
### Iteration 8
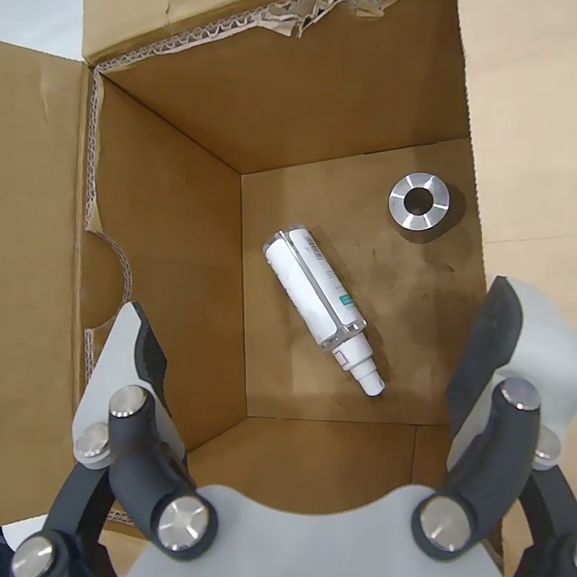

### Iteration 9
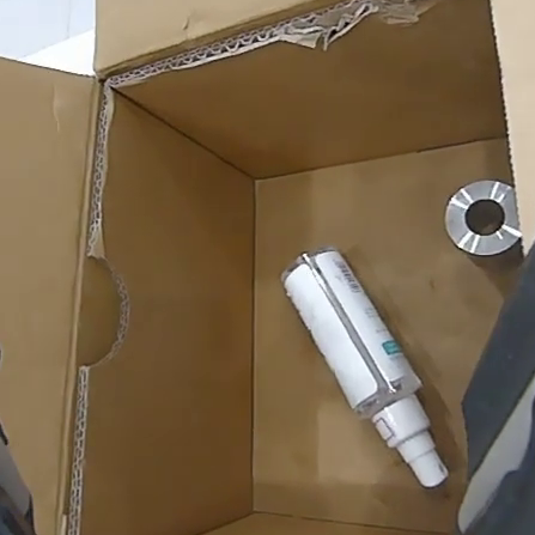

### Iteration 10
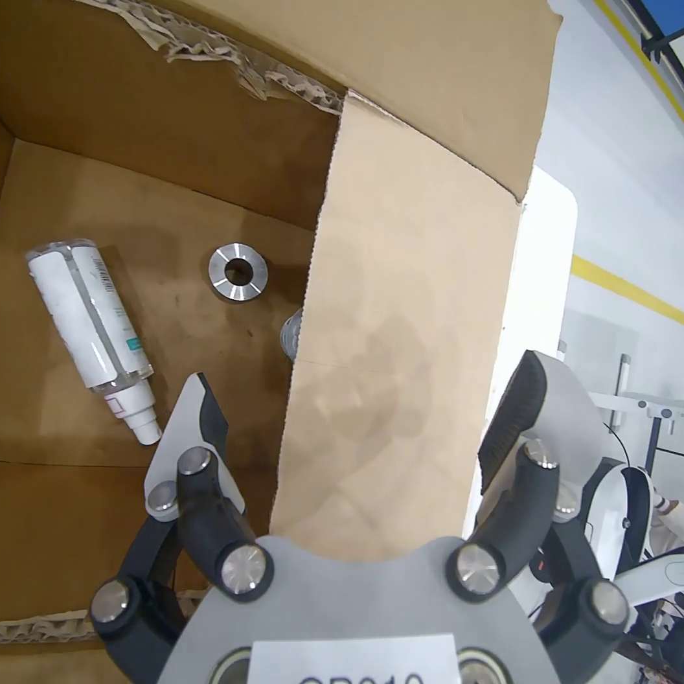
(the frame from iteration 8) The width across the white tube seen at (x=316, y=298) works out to 4.0 centimetres.
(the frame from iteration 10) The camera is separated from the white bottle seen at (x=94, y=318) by 19.7 centimetres.
